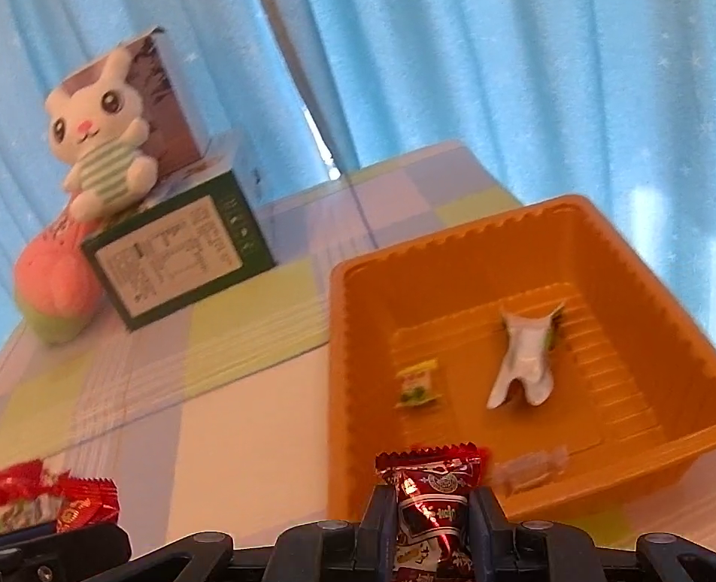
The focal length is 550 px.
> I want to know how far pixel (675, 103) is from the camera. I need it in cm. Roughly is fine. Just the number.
77
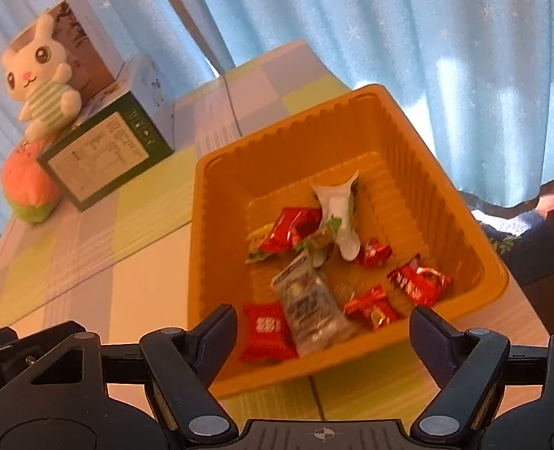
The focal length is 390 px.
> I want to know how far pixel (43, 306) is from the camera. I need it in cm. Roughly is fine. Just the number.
51
